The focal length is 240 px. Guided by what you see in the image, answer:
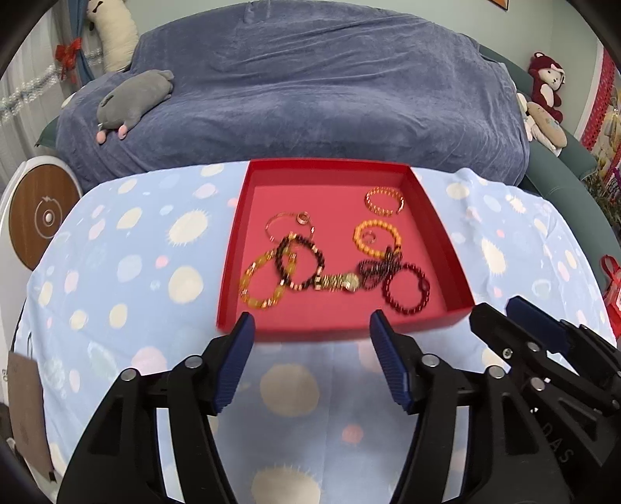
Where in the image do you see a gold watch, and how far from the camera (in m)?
[342, 282], 0.249 m

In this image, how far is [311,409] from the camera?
0.591 ft

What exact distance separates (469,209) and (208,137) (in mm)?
791

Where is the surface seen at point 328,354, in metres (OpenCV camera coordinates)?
(0.017, 0.098, 0.213)

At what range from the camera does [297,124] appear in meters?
0.71

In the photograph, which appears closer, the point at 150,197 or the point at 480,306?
the point at 480,306

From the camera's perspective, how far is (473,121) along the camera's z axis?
2.546ft

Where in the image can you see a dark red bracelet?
(408, 291)

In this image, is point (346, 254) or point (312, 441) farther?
point (346, 254)

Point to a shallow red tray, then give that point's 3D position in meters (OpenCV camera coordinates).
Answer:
[439, 233], at (0.156, -0.023, 0.262)

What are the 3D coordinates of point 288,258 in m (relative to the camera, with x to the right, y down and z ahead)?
(-0.027, 0.007, 0.277)

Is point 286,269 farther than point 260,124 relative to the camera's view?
No

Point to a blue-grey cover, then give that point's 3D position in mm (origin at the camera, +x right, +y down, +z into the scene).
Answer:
[311, 97], at (0, -567, 746)

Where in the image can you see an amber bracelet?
(258, 285)

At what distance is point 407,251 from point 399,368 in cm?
23.9

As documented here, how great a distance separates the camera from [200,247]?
28.5 centimetres

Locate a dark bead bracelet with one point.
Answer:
[301,264]

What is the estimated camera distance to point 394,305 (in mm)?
241

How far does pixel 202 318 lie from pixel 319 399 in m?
0.14

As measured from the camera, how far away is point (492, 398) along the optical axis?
0.05 m

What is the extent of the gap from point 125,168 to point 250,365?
0.96m

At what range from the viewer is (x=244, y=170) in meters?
0.39

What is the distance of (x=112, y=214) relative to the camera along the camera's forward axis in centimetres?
32.4
